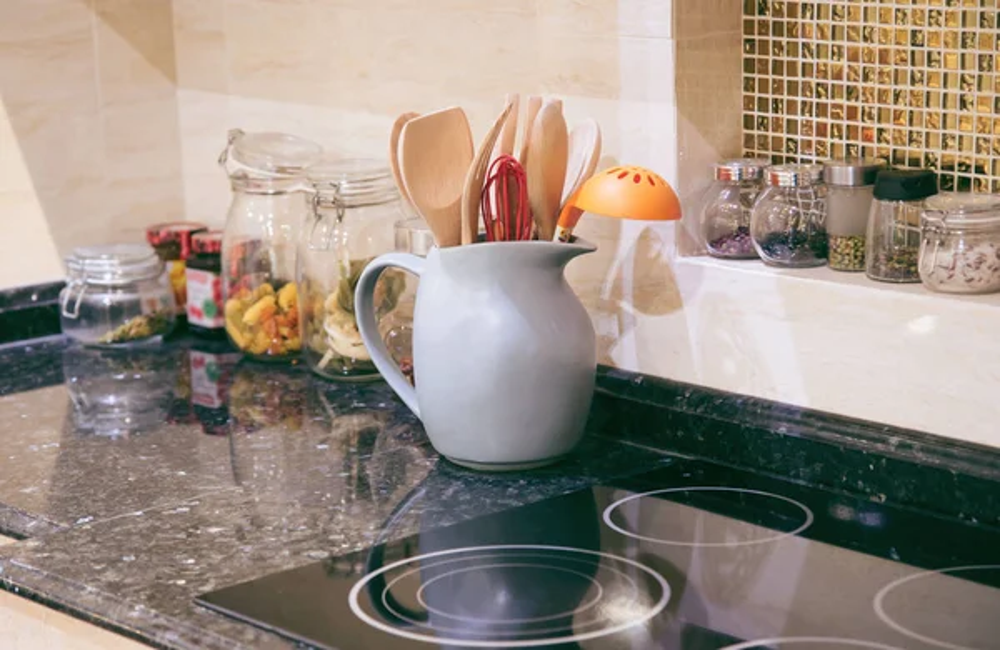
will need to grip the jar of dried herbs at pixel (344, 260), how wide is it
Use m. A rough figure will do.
0.1 meters.
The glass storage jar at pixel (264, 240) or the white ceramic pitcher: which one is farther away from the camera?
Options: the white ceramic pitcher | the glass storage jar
the glass storage jar
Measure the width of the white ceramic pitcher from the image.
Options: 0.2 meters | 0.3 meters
0.2 meters
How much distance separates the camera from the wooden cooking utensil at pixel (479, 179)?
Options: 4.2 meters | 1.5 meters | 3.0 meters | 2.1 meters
2.1 meters
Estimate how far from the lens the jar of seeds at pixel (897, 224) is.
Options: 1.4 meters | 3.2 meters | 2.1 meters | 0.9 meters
2.1 meters
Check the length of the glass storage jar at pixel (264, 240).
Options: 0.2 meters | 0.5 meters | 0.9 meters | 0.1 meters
0.2 meters
